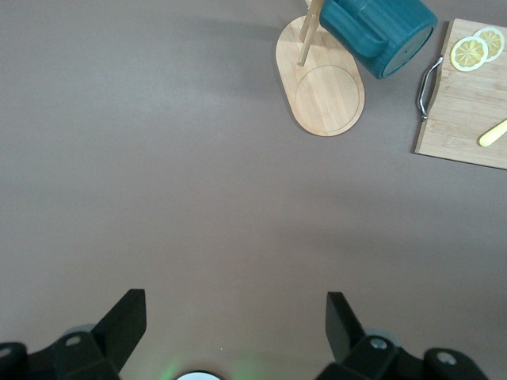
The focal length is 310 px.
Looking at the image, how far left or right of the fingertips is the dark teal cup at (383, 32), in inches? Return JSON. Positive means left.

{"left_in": -5.2}

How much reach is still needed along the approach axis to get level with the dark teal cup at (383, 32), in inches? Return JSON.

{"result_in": 5.8}

